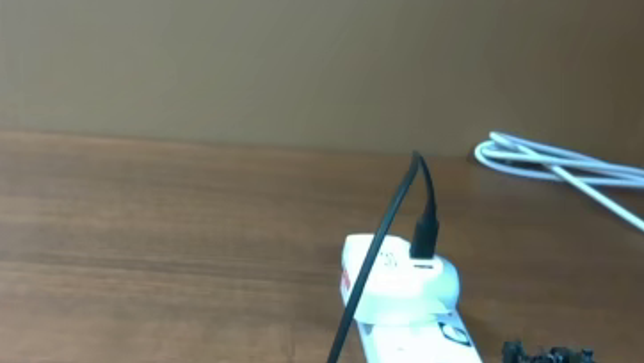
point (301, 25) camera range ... 23.0 inches
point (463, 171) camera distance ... 25.5 inches
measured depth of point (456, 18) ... 23.8 inches
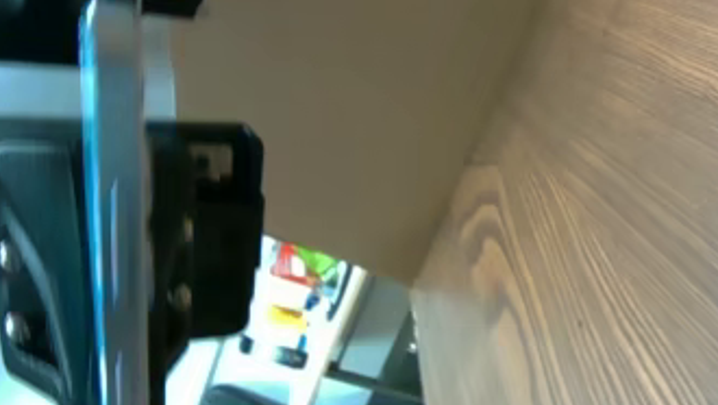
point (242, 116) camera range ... 34.2 inches
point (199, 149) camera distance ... 8.7 inches
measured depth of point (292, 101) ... 33.9 inches
